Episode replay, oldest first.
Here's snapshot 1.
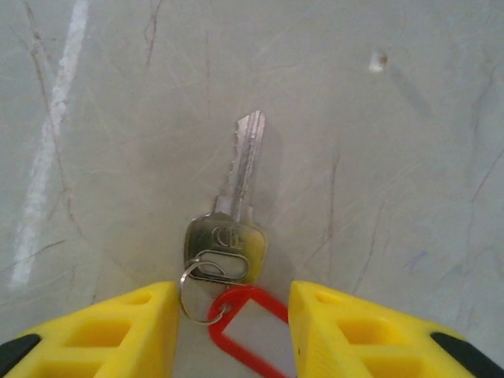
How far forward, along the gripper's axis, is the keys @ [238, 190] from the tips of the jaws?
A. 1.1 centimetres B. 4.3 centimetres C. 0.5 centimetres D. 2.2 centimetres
D.
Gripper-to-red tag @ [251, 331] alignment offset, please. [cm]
right by 0.6 centimetres; down by 1.9 centimetres
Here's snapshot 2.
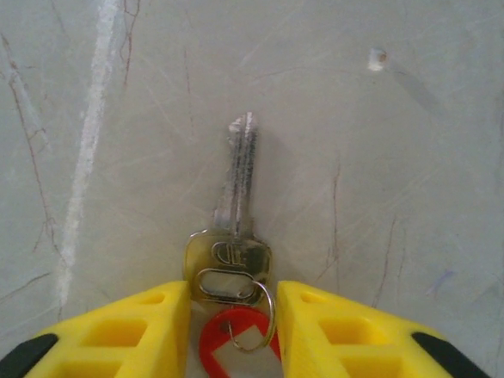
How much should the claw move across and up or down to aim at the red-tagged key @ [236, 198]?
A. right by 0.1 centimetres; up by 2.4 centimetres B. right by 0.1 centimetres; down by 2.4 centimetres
A.
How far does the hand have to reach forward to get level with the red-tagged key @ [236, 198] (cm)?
1.4 centimetres
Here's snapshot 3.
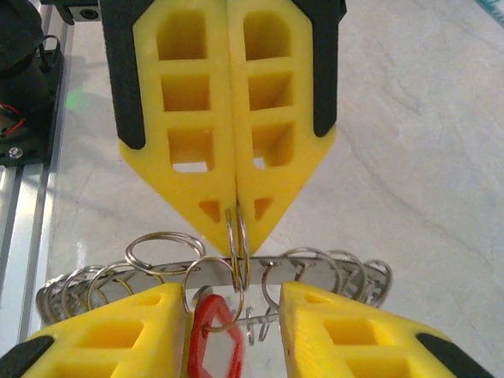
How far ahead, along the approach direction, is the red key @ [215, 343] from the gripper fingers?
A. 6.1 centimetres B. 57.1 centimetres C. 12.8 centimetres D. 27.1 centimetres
C.
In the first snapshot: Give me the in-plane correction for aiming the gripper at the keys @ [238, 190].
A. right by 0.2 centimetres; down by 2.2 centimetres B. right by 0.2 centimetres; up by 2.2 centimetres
B.
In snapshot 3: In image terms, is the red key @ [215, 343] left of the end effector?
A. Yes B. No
A.
